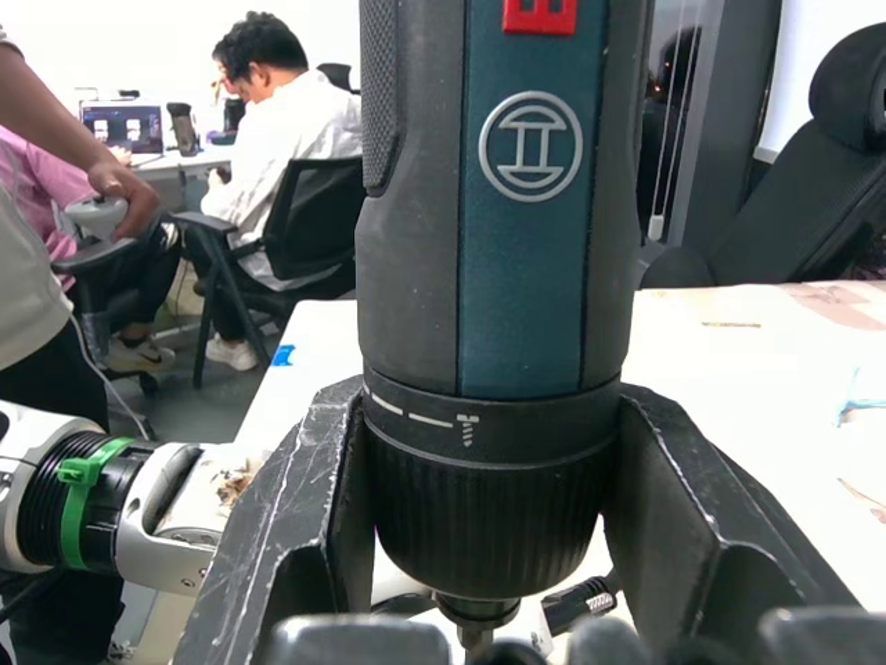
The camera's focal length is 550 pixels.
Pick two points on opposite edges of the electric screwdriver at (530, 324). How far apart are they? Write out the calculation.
Physical span: about 3.7 cm
Edge pixels: (358, 321), (628, 326)
Span in pixels = sqrt((628 - 358)^2 + (326 - 321)^2) = 270 px
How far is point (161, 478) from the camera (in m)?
0.211
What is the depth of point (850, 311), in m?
0.590
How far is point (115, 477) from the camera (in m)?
0.213
